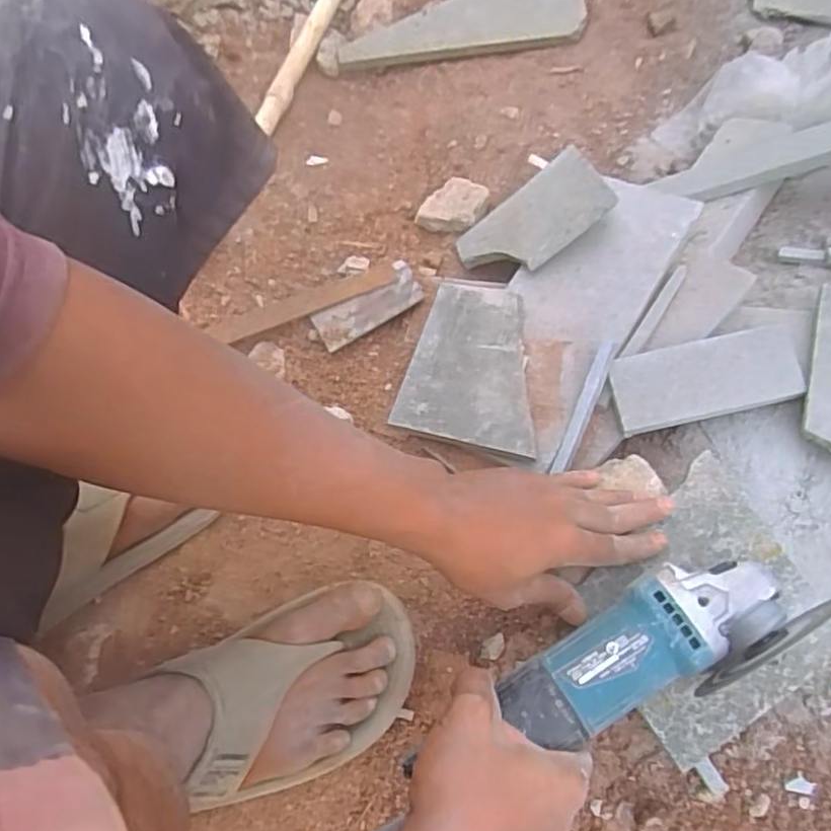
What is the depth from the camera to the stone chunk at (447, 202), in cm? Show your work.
Edges: (426, 231), (481, 185)
Physical size parallel to the image plane: about 7.6 cm
Size in the image = sqrt((481 - 426)^2 + (231 - 185)^2) = 72 px
Focal length: about 660 px
Depth = focal length * physical size / size in the image = 660 * 7.6 / 72 = 69.7 cm
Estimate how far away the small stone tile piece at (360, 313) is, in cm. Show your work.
Edges: (319, 339), (415, 277)
Physical size parallel to the image plane: about 11.4 cm
Size in the image = sqrt((415 - 319)^2 + (339 - 277)^2) = 114 px
Depth = focal length * physical size / size in the image = 660 * 11.4 / 114 = 66.0 cm
